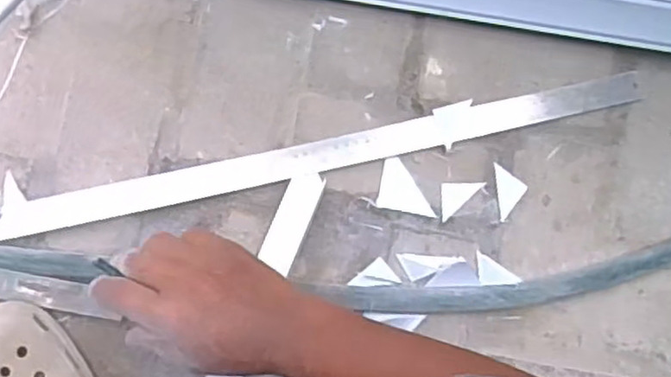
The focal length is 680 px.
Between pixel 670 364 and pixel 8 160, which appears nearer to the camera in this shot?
pixel 8 160

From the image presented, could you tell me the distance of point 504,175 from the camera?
2.168 ft

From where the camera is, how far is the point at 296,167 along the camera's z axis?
63.6 centimetres

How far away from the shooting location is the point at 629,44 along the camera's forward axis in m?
0.688

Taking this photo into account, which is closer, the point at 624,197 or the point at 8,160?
the point at 8,160

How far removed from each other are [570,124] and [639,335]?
0.209 metres

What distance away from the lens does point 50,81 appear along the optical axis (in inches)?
24.13

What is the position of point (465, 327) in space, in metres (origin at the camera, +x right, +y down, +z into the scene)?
(0.120, 0.128, 0.644)

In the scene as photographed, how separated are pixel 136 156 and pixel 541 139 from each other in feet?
1.274

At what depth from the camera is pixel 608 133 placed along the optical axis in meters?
0.676

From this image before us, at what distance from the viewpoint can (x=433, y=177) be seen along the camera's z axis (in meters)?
0.655

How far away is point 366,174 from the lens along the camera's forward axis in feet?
2.142

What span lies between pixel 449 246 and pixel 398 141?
109 millimetres

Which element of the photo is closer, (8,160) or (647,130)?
(8,160)

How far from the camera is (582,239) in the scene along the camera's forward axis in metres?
0.664

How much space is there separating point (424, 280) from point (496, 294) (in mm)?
65

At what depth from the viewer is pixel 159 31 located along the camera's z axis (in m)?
0.634

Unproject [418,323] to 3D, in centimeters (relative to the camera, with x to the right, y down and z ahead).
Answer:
(7.5, 12.3, 63.4)

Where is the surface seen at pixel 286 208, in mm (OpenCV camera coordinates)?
(-45, 19, 629)

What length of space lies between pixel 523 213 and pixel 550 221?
2.7 cm

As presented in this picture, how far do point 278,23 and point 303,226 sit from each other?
0.633ft
